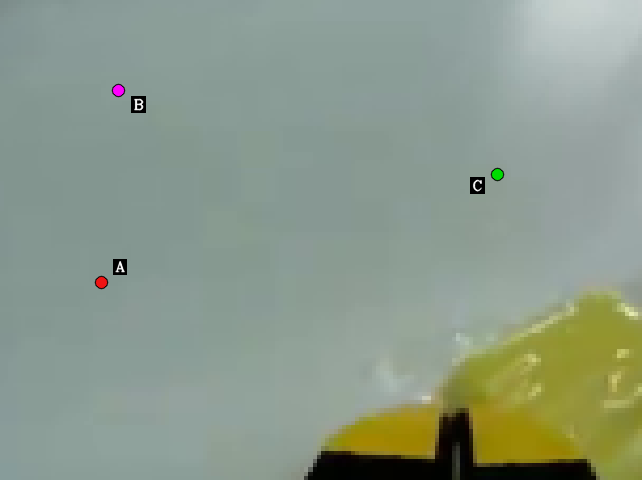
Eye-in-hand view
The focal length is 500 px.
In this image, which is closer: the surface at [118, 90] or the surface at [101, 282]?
surface at [101, 282]

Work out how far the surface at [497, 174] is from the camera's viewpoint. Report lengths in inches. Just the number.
9.4

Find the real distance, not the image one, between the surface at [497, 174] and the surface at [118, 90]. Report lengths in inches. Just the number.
7.9

